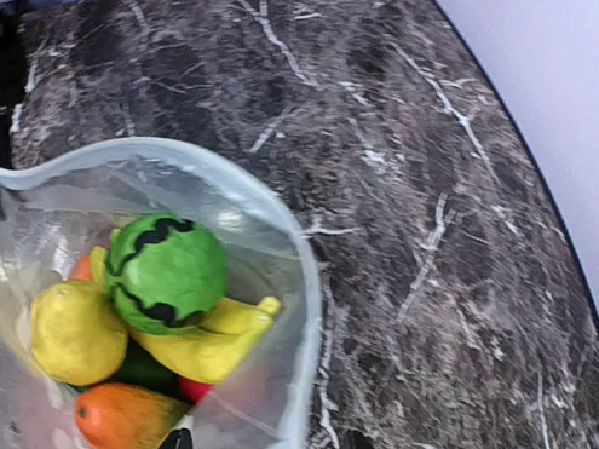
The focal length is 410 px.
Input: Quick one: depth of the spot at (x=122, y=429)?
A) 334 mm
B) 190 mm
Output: B
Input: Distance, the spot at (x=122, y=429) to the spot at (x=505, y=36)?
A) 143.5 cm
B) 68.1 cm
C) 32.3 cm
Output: B
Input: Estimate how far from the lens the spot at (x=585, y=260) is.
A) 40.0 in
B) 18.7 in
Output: B
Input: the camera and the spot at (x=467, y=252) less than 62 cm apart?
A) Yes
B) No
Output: A
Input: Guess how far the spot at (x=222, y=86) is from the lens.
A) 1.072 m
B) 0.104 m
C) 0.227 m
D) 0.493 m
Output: D
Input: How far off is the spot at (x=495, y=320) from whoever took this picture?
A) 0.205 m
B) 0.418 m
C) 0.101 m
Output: B
